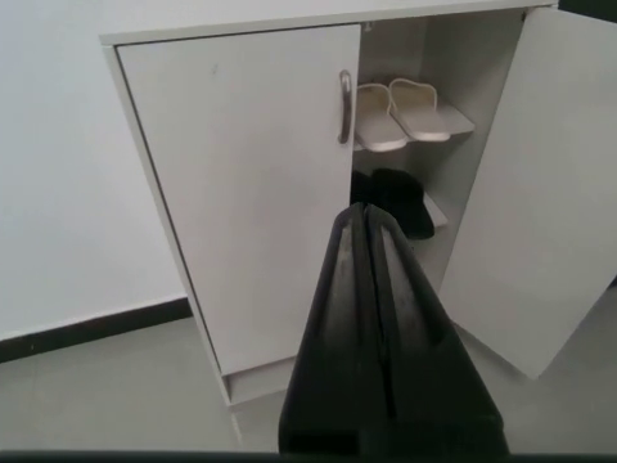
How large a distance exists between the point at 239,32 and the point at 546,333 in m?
0.662

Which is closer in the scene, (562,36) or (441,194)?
(562,36)

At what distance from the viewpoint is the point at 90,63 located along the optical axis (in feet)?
2.087

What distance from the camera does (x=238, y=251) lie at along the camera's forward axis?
58.6 centimetres

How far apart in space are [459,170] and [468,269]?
18.5 cm

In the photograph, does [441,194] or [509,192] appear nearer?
[509,192]

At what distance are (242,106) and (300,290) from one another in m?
0.339

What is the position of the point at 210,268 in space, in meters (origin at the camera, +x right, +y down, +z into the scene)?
(-0.134, 0.050, 0.587)

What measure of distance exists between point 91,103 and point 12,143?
0.141 metres

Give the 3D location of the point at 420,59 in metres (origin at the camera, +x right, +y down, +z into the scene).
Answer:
(0.213, -0.324, 0.788)

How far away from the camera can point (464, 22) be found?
0.639 meters

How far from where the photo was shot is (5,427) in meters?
0.891

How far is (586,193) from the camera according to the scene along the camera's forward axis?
1.764ft

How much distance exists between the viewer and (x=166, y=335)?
1.026m

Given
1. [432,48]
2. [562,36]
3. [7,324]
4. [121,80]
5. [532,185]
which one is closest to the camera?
[121,80]

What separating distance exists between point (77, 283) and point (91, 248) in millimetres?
106

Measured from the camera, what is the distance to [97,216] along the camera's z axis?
80.8cm

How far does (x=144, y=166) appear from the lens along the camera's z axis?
45.0 centimetres

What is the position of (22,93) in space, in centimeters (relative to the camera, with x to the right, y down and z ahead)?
(-41.8, -20.2, 64.0)

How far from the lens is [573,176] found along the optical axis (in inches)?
21.30

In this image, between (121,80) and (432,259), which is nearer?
(121,80)

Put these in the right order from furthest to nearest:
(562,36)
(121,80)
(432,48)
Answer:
1. (432,48)
2. (562,36)
3. (121,80)

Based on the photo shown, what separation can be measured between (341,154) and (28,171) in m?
0.536
